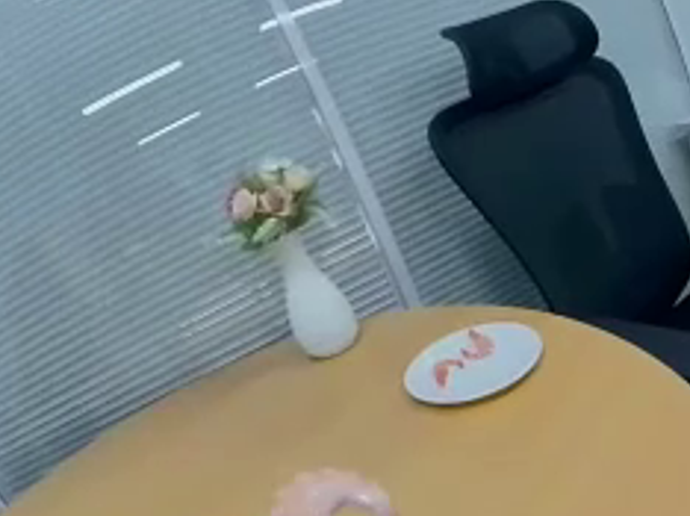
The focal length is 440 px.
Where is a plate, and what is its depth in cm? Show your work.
Position in the image: (476, 364)
Edge pixels: (405, 386), (542, 340)
Size in pixels = √((542 - 405)² + (386 - 340)²) = 145 px
Physical size ≈ 15.9 cm
Distance = focal length · physical size / size in pixels = 440 · 15.9 / 145 = 48.2 cm
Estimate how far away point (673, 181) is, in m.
1.033
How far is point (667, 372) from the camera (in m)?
0.314
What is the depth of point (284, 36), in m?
0.835
